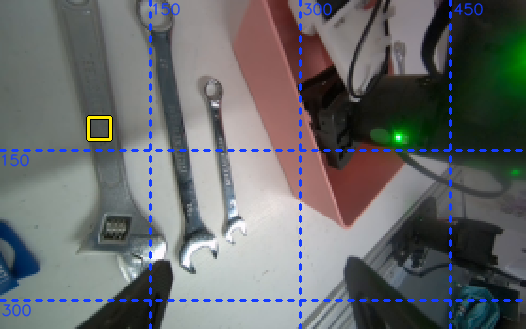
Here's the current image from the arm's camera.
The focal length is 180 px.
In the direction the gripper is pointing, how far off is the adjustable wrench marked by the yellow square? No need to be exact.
Something like 4 inches.

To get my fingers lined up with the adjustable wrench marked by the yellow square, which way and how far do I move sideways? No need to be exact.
From here, 5 inches left.

